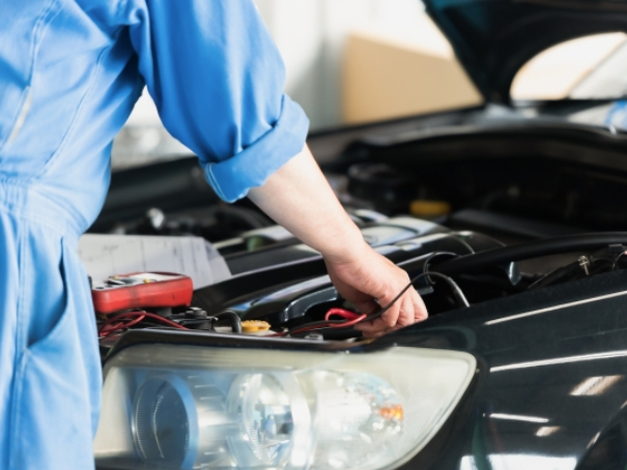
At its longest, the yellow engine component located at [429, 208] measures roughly 8 cm.
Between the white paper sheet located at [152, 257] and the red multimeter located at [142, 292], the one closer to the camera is the red multimeter.
